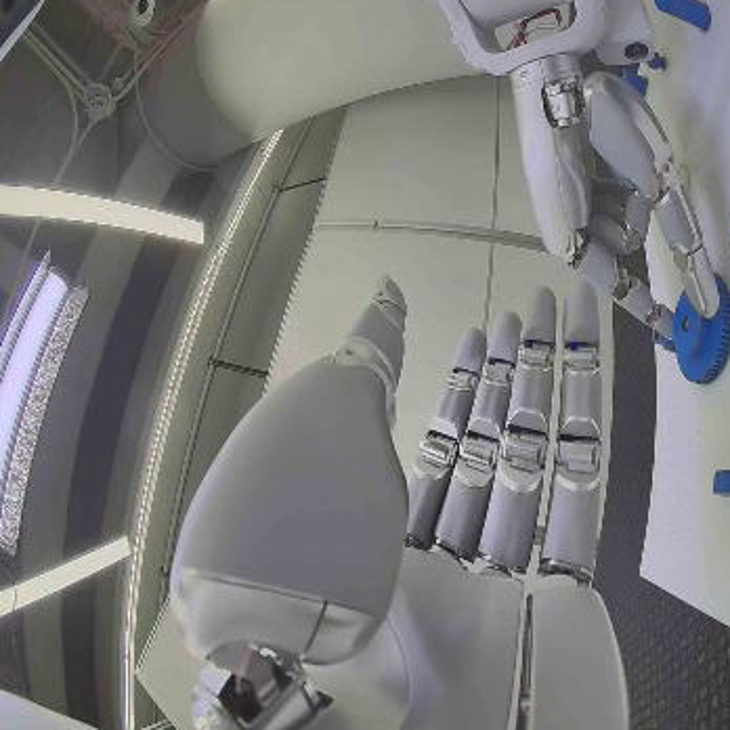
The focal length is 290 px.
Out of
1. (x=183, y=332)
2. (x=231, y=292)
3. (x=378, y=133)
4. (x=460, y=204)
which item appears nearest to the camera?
(x=460, y=204)

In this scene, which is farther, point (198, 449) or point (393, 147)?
point (198, 449)

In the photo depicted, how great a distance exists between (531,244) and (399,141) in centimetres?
78.3

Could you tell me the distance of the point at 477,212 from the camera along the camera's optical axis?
106.0 cm

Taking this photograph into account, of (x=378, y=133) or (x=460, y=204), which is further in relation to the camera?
(x=378, y=133)

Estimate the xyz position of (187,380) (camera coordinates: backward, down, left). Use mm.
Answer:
(-1832, 77, 1283)

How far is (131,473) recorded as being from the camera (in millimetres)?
1573

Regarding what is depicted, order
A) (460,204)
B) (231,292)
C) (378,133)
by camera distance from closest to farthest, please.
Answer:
(460,204) → (378,133) → (231,292)

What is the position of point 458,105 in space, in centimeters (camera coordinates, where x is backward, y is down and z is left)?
(-120.5, -108.0, -47.0)

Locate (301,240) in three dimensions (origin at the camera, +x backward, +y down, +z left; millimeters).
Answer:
(-1936, -715, 457)

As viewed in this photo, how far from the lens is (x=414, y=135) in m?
1.26

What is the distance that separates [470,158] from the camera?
3.674 feet

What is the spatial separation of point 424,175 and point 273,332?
1217mm

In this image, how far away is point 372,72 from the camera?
46.76 inches

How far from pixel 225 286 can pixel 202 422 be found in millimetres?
852

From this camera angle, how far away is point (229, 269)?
2020 mm

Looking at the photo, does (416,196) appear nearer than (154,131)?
Yes

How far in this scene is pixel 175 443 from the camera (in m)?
1.78

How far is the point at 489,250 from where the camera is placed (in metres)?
1.01

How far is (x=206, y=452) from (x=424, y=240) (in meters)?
1.86

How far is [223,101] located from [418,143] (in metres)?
1.25

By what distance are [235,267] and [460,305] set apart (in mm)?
1779

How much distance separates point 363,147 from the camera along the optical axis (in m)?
1.36
